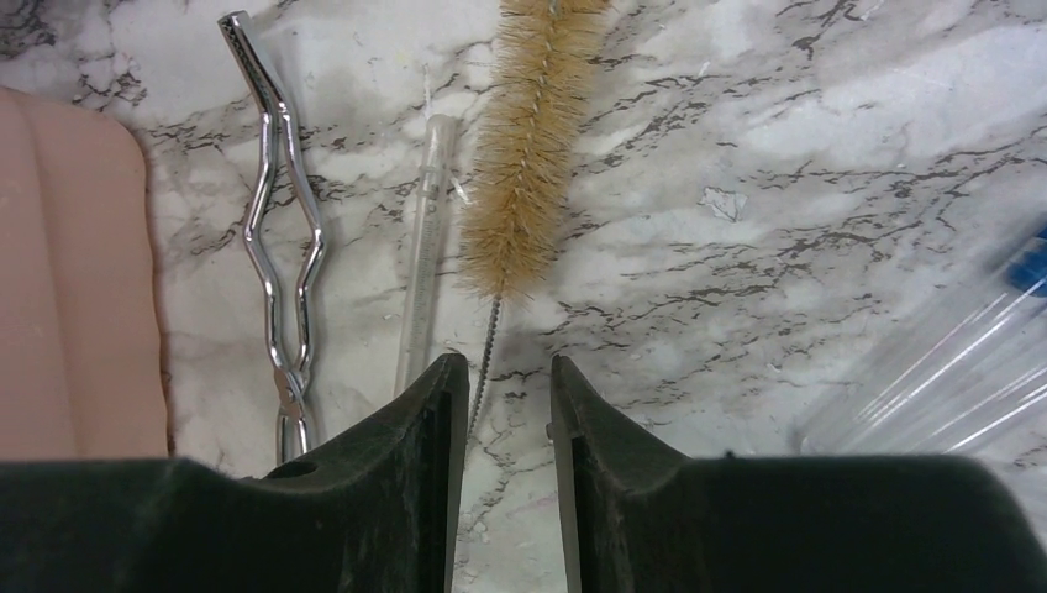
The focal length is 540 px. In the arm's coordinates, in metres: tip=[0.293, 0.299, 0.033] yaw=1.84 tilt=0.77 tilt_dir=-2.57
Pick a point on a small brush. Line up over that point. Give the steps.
Small brush: at (551, 33)
Going straight down, the gripper lands at: (526, 352)
Gap right in the image ≈ 0.009 m
Gap up in the image ≈ 0.091 m
Image right, in the arm's axes = (cos(yaw), sin(yaw)) = (cos(1.84), sin(1.84)) = (-0.266, 0.964)
Image up, in the arm's axes = (-sin(yaw), cos(yaw)) = (-0.964, -0.266)
Move = gap right * image right + gap up * image up = 0.009 * (-0.266, 0.964) + 0.091 * (-0.964, -0.266) = (-0.090, -0.016) m
Target = tip + move = (0.293, 0.299) + (-0.090, -0.016) = (0.203, 0.283) m
Distance to move = sqrt((-0.090)^2 + (-0.016)^2) = 0.091 m
Already lined up (within 0.02 m)? 0.091 >= 0.02, so no
